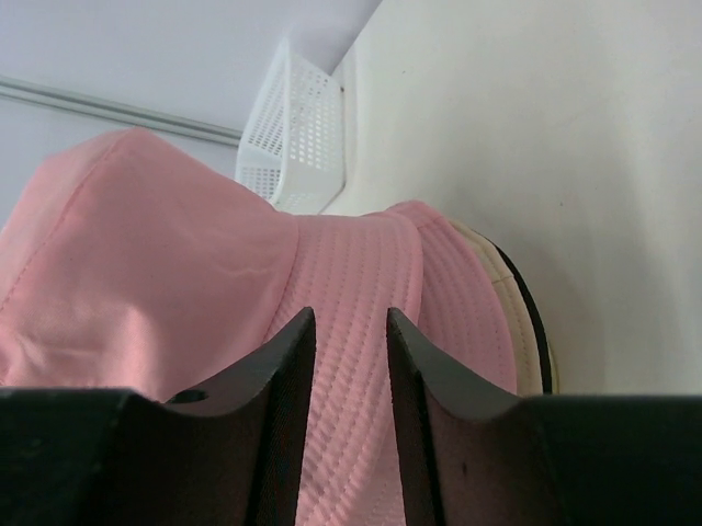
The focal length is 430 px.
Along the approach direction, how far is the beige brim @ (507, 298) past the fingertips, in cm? 3.9 cm.
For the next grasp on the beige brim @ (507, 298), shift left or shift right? Right.
